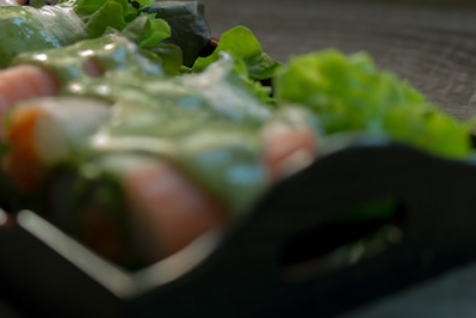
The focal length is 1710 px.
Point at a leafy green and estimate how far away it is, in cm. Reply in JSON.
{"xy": [369, 102], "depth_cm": 61.3}
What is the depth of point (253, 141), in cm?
57.9
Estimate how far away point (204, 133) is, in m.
0.583
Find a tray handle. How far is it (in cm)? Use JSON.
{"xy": [400, 238], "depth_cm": 60.0}
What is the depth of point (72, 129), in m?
0.607
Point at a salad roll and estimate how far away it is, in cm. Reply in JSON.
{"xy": [12, 86], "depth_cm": 65.1}
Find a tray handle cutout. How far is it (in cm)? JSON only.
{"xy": [344, 240], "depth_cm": 60.9}
